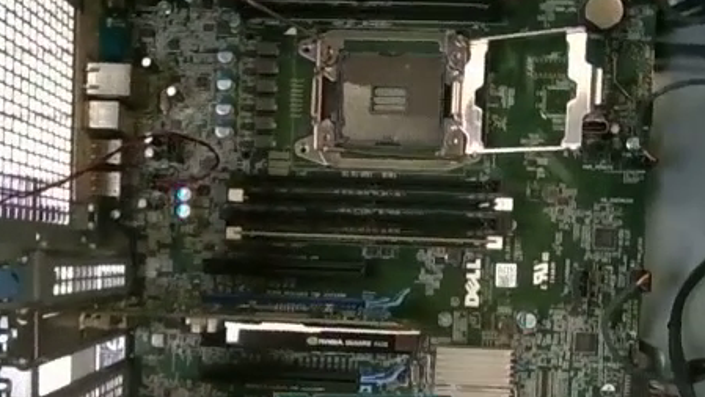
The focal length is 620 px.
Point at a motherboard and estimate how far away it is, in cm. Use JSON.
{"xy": [387, 200], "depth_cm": 34.6}
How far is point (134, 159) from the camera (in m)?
0.35
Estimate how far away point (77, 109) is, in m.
0.32
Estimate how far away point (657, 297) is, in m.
0.36
